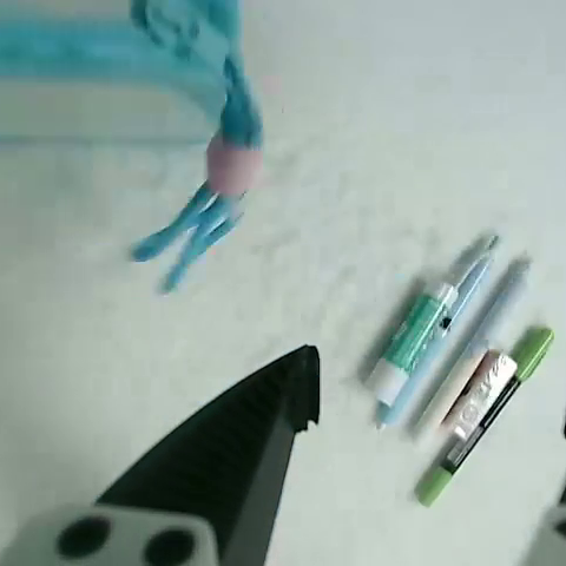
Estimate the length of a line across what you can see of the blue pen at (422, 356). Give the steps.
Real size ≈ 15.0 cm
Edge pixels: (379, 429), (496, 236)
Size in the image = √((496 - 379)² + (429 - 236)²) = 226 px
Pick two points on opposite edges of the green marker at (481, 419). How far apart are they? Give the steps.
Real size ≈ 14.3 cm
Edge pixels: (422, 504), (546, 328)
Size in the image = √((546 - 422)² + (504 - 328)²) = 215 px
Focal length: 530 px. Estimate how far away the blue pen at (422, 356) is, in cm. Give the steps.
Distance = focal length × real size / size in the image = 530 × 15.0 / 226 = 35.2 cm
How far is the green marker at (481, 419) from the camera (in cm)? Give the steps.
Distance = focal length × real size / size in the image = 530 × 14.3 / 215 = 35.3 cm
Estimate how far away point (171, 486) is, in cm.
8.8
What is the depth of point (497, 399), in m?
0.35
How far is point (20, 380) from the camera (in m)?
0.27
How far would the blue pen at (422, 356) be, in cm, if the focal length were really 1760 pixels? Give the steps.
Distance = focal length × real size / size in the image = 1760 × 15.0 / 226 = 116.8 cm
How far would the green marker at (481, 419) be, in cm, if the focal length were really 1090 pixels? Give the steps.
Distance = focal length × real size / size in the image = 1090 × 14.3 / 215 = 72.5 cm
